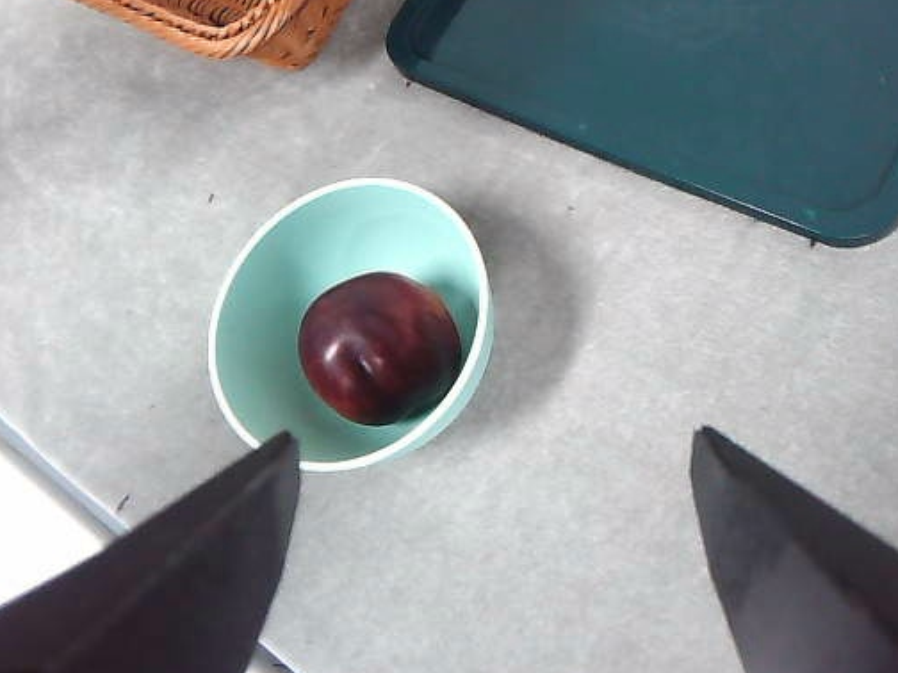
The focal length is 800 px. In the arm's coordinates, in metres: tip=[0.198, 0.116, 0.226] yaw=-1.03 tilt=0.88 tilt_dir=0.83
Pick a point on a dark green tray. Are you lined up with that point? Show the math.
Dark green tray: pixel (711, 36)
Going straight down, the gripper lands at: (675, 579)
Error right in the image ~ 0.040 m
Error up in the image ~ 0.232 m
Image right, in the arm's axes = (cos(yaw), sin(yaw)) = (cos(-1.03), sin(-1.03)) = (0.515, -0.857)
Image up, in the arm's axes = (-sin(yaw), cos(yaw)) = (0.857, 0.515)
Move = error right * image right + error up * image up = 0.040 * (0.515, -0.857) + 0.232 * (0.857, 0.515) = (0.219, 0.085) m
Goal = tip + move = (0.198, 0.116) + (0.219, 0.085) = (0.417, 0.201) m
Distance to move = sqrt(0.219**2 + 0.085**2) = 0.235 m
Lined up (within 0.02 m)? 0.235 >= 0.02, so no
